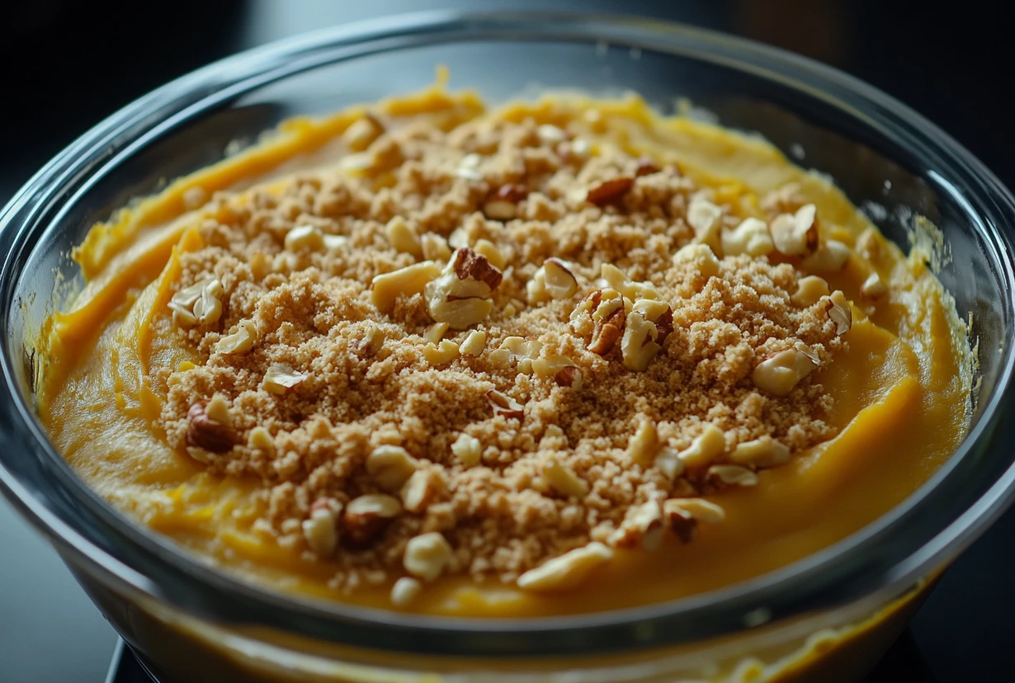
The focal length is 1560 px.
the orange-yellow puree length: 18cm
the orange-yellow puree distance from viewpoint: 28cm
